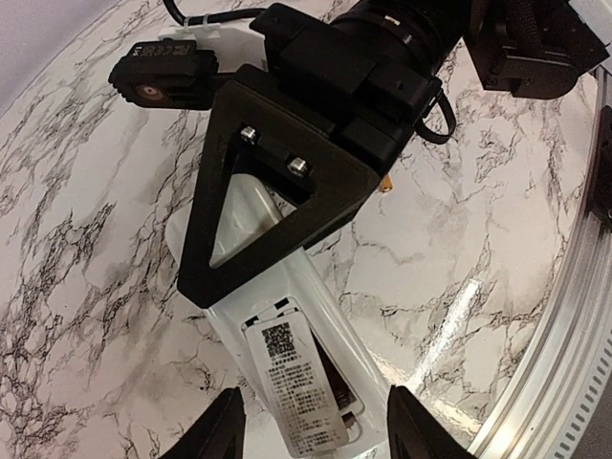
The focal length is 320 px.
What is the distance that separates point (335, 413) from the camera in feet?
0.369

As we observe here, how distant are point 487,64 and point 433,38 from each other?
3.4 centimetres

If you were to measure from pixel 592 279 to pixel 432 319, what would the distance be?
0.639 feet

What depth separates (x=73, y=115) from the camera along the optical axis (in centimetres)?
30.1

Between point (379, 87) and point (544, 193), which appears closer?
point (379, 87)

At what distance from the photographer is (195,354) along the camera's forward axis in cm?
23.2

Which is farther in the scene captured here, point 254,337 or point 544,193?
point 544,193

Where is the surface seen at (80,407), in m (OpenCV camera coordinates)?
(-0.211, 0.157, 0.214)

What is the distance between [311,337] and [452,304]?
0.171 meters

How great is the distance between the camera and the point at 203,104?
14.5cm

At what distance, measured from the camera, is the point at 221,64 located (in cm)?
13.5

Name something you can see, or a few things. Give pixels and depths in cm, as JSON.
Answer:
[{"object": "white remote control", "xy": [316, 295], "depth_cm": 12.1}, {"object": "printed label", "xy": [292, 379], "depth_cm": 11.4}, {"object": "aluminium rail", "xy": [564, 316], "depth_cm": 23.5}]

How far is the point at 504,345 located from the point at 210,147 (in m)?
0.265

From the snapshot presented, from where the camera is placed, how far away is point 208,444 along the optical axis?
0.203ft

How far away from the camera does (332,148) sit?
101 millimetres

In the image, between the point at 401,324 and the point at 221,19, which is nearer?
the point at 221,19

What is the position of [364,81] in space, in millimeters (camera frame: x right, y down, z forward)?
(16, -46, 89)

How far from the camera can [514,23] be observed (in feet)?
0.331
